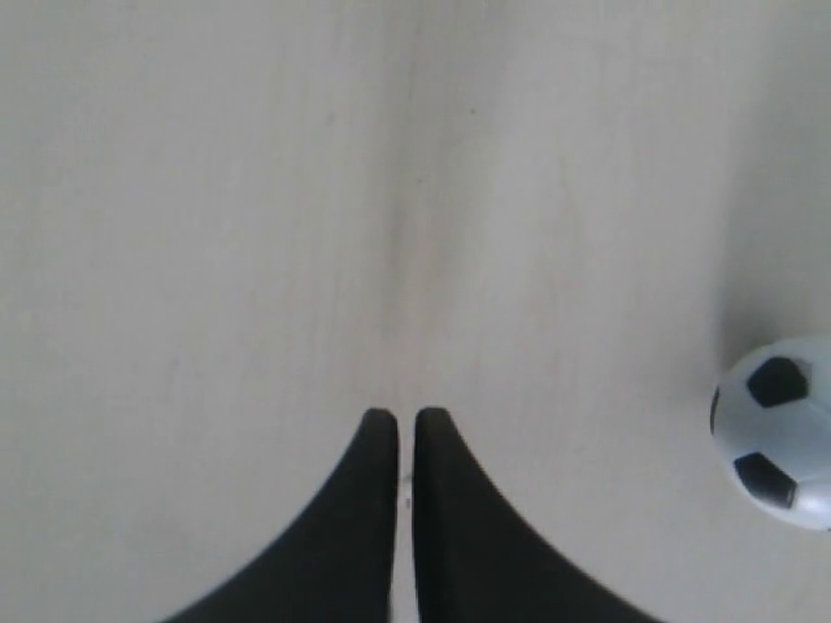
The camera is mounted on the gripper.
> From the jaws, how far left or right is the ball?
Right by 6.3 cm
